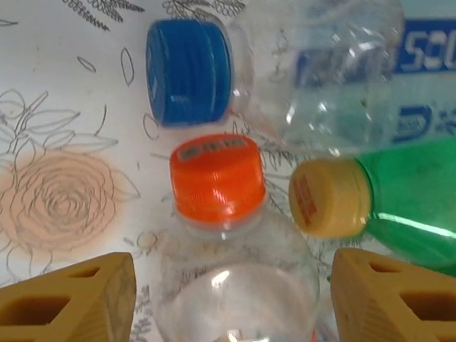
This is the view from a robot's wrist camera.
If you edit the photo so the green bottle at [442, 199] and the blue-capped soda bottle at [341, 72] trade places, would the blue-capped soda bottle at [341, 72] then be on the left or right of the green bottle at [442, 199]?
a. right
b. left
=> a.
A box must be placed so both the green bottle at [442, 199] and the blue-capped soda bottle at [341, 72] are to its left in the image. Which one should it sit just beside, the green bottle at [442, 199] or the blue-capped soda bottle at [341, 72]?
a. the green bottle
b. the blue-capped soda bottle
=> a.
